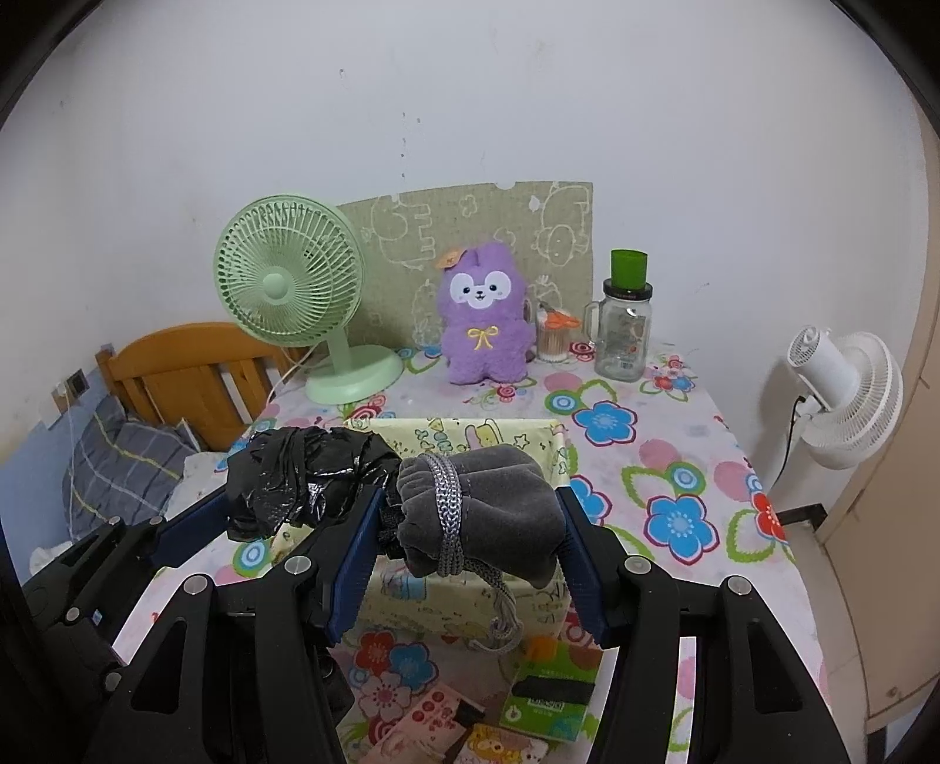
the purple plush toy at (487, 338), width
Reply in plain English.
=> My estimate is 5 in.
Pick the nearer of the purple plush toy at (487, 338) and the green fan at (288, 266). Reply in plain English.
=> The green fan, it seems.
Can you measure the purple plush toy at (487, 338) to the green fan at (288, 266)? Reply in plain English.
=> I'd say 11 in.
